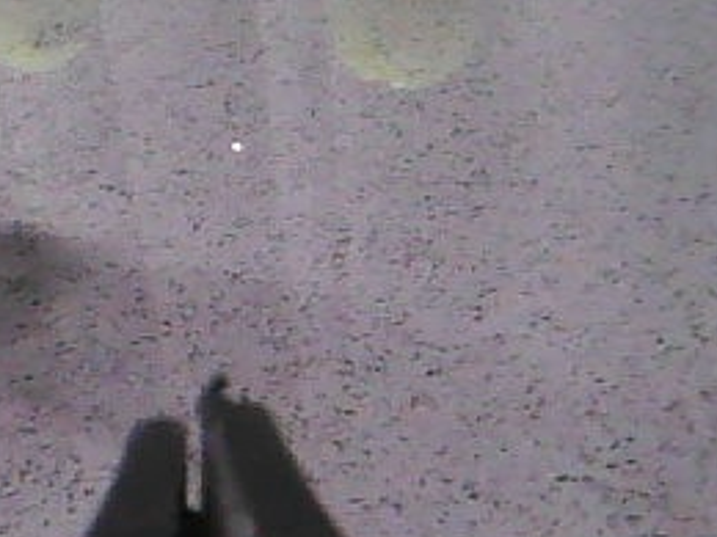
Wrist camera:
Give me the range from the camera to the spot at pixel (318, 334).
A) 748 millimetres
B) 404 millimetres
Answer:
B
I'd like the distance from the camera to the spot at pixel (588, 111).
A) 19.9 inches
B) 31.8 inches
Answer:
A
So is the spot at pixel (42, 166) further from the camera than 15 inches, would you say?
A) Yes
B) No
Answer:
A
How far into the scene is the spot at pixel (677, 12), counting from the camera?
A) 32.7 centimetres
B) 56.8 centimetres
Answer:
B
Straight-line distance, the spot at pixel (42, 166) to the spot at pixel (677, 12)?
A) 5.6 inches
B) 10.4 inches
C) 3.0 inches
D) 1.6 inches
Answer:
B
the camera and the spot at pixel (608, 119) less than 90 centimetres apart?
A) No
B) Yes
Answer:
B
